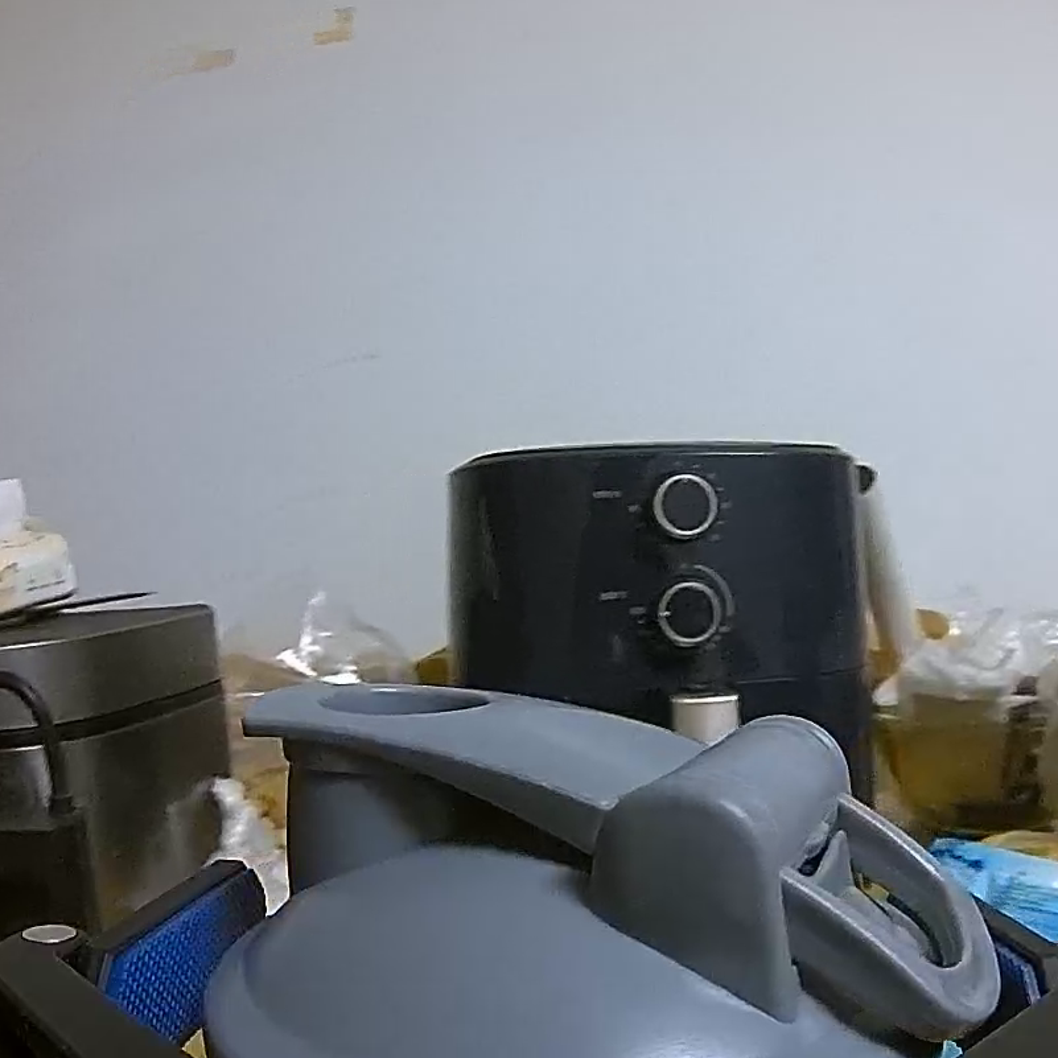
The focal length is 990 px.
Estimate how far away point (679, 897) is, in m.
0.087
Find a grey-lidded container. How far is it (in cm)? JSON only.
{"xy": [130, 683], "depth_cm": 49.7}
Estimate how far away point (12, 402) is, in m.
0.909
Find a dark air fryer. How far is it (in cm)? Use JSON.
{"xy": [658, 583], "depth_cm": 51.6}
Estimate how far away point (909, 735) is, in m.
0.708
